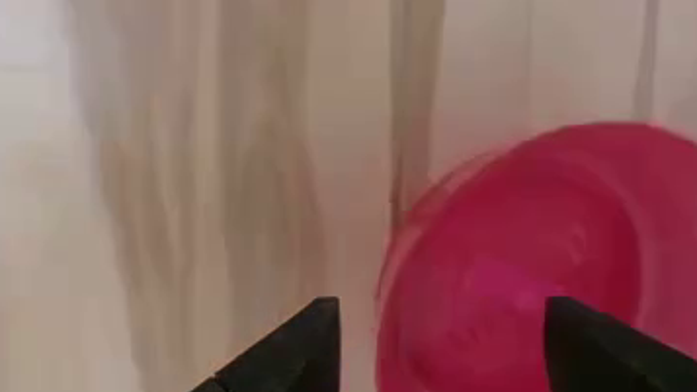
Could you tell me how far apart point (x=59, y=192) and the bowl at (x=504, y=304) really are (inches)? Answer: 5.9
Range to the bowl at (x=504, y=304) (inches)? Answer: 8.8
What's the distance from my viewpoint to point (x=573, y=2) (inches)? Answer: 9.3
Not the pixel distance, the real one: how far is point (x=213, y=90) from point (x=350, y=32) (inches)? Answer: 1.9
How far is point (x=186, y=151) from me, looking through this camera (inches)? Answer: 8.1
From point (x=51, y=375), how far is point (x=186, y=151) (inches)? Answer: 3.2
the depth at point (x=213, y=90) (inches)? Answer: 8.1
